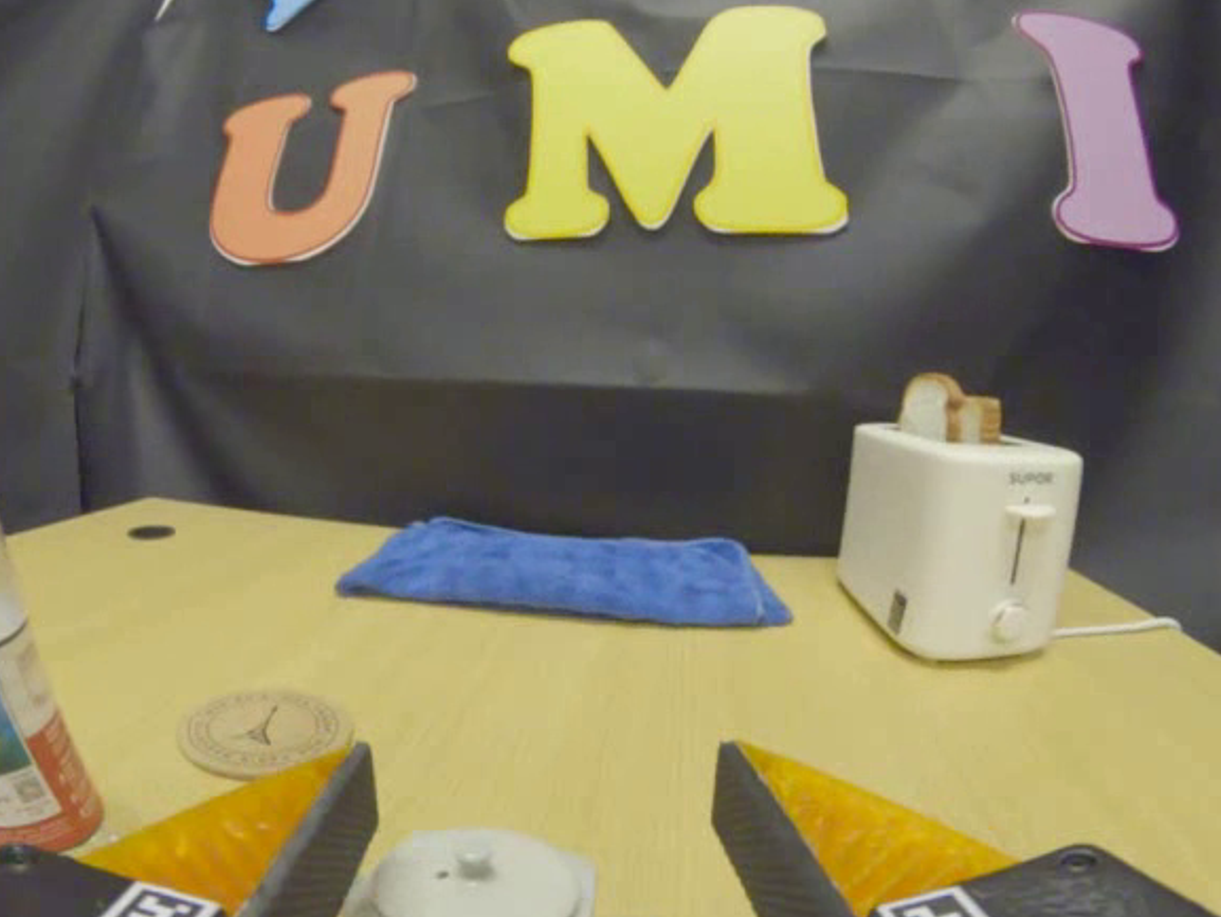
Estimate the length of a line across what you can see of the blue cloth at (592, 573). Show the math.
Real size ≈ 35.6 cm
Opposite edges: (368, 558), (769, 586)
Size in pixels = √((769 − 368)² + (586 − 558)²) = 402 px
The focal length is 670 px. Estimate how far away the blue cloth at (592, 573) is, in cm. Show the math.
Depth = focal length × real size ÷ size in pixels = 670 × 35.6 ÷ 402 = 59.3 cm
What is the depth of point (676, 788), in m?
0.28
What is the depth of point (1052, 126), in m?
0.44
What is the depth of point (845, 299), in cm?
58.1
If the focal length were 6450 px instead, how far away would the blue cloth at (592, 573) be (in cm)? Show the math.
Depth = focal length × real size ÷ size in pixels = 6450 × 35.6 ÷ 402 = 571.2 cm
